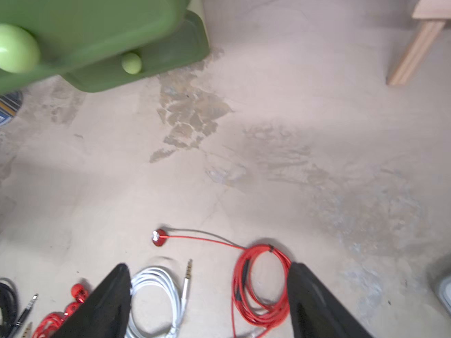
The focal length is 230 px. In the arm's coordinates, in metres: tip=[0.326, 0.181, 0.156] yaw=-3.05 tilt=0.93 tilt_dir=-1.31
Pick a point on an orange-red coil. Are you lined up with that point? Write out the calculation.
Orange-red coil: pixel (261, 284)
Where the gripper would land if it went straight down: (244, 272)
Error right in the picture ≈ 0.015 m
Error up in the picture ≈ -0.010 m
Picture right, in the arm's axes = (cos(yaw), sin(yaw)) = (cos(-3.05), sin(-3.05)) = (-0.996, -0.091)
Picture up, in the arm's axes = (-sin(yaw), cos(yaw)) = (0.091, -0.996)
Move = error right × picture right + error up × picture up = 0.015 × (-0.996, -0.091) + (-0.010) × (0.091, -0.996) = (-0.016, 0.009) m
New position = tip + move = (0.326, 0.181) + (-0.016, 0.009) = (0.310, 0.190) m
Length of the move = √((-0.016)² + 0.009²) = 0.018 m
Lined up (within 0.02 m)? 0.018 < 0.02, so yes
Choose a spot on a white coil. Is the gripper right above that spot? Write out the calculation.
White coil: pixel (159, 306)
Where the gripper would land if it went straight down: (244, 272)
Error right in the picture ≈ -0.086 m
Error up in the picture ≈ -0.030 m
Picture right, in the arm's axes = (cos(yaw), sin(yaw)) = (cos(-3.05), sin(-3.05)) = (-0.996, -0.091)
Picture up, in the arm's axes = (-sin(yaw), cos(yaw)) = (0.091, -0.996)
Move = error right × picture right + error up × picture up = -0.086 × (-0.996, -0.091) + (-0.030) × (0.091, -0.996) = (0.083, 0.038) m
New position = tip + move = (0.326, 0.181) + (0.083, 0.038) = (0.409, 0.219) m
Length of the move = √(0.083² + 0.038²) = 0.091 m
Lined up (within 0.02 m)? 0.091 ≥ 0.02, so no
